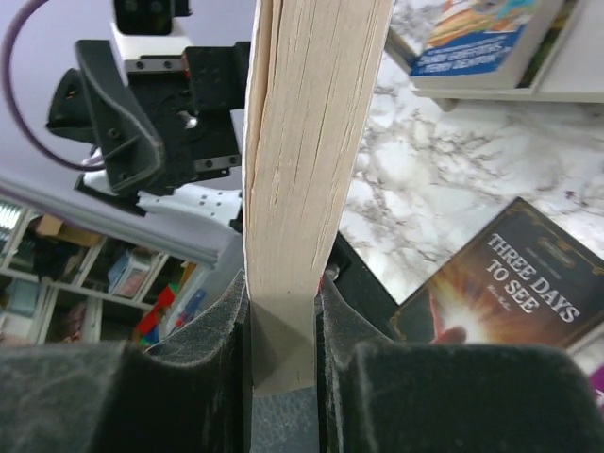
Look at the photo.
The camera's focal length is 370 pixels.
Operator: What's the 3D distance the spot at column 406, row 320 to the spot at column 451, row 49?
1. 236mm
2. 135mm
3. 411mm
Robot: 3
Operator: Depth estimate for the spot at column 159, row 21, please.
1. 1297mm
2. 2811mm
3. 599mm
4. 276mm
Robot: 4
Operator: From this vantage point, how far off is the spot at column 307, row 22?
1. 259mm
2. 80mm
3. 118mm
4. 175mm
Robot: 2
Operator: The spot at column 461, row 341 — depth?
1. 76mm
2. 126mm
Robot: 1
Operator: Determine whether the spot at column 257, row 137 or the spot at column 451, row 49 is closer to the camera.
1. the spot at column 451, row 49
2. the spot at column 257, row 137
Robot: 2
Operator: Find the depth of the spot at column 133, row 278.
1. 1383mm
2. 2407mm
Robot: 2
